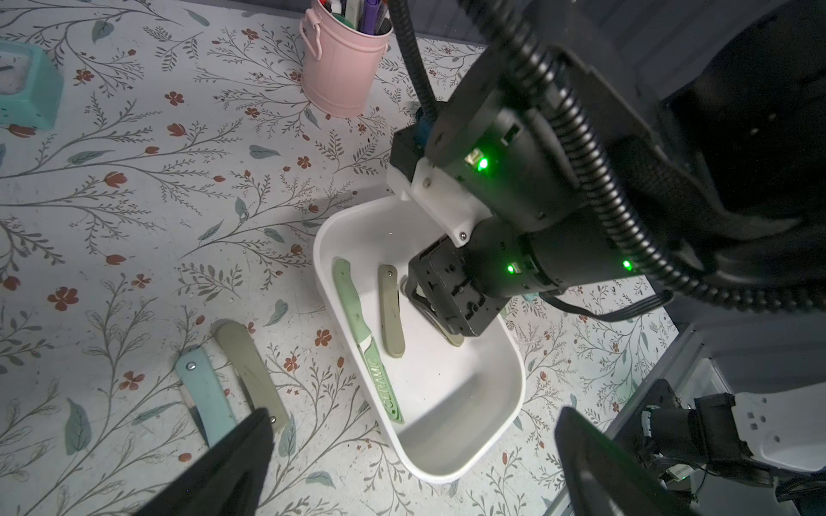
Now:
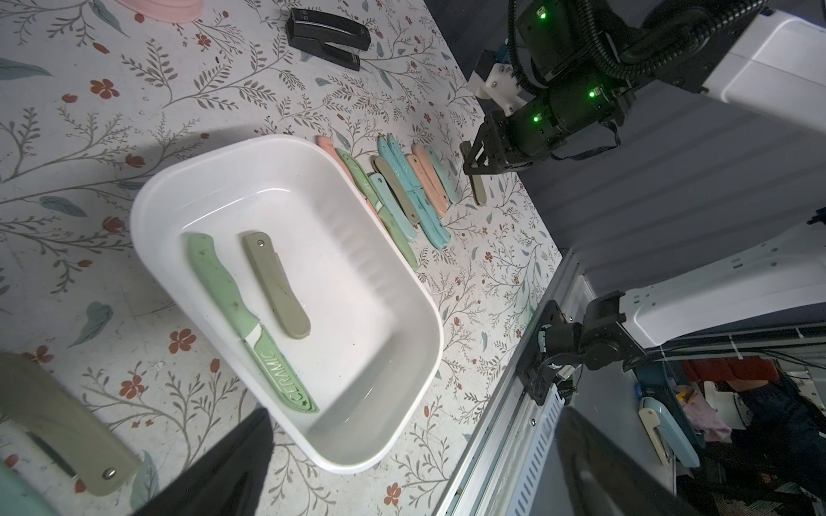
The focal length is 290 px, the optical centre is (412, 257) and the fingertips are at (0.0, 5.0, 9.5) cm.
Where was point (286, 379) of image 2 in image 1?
[383, 386]
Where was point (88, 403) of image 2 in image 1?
[267, 367]
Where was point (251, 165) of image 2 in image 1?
[386, 214]
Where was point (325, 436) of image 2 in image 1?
[409, 447]
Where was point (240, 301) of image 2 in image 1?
[361, 314]
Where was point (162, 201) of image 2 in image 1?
[331, 235]
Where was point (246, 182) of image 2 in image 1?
[381, 226]
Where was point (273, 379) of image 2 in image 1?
[373, 383]
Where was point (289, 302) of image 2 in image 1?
[395, 324]
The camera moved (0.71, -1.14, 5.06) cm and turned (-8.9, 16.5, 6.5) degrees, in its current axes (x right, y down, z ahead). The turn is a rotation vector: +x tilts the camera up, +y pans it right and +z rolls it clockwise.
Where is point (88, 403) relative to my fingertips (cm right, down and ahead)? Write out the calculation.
Same point in image 1: (267, 367)
Lens distortion: small
Without the rotation = (267, 367) rotated by (8.9, -16.5, -6.5) degrees = (169, 358)
Shift in x = 169 - 88 = 81 px
Pixels from centre = 169 - 412 = -243 px
Depth = (focal length * move right - pixels from centre * move ahead) / shift = (290 * 0.71 - (-243) * 5.06) / 81 = (205.9 - (-1229.58)) / 81 = 1435.48 / 81 = 17.7 cm
Right of the camera: about -19.9 cm
Down from the camera: about 8.4 cm
Offset = (right, down, depth) - fingertips = (-19.9, 8.4, 17.7) - (0.0, 5.0, 9.5) = (-19.9, 3.4, 8.2) cm
Would the fingertips close on that exact spot? no
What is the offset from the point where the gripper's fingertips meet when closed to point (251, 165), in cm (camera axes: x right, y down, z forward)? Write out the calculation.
Same point in image 1: (386, 214)
Lens distortion: small
Without the rotation = (386, 214) rotated by (8.9, -16.5, -6.5) degrees = (286, 170)
Shift in x = 286 - 251 = 35 px
Pixels from centre = 286 - 412 = -126 px
Depth = (focal length * move right - pixels from centre * move ahead) / shift = (290 * 0.71 - (-126) * 5.06) / 35 = (205.9 - (-637.56)) / 35 = 843.46 / 35 = 24.1 cm
Right of the camera: about -13.4 cm
Down from the camera: about -7.2 cm
Offset = (right, down, depth) - fingertips = (-13.4, -7.2, 24.1) - (0.0, 5.0, 9.5) = (-13.4, -12.2, 14.6) cm
Would the fingertips close on that exact spot? no
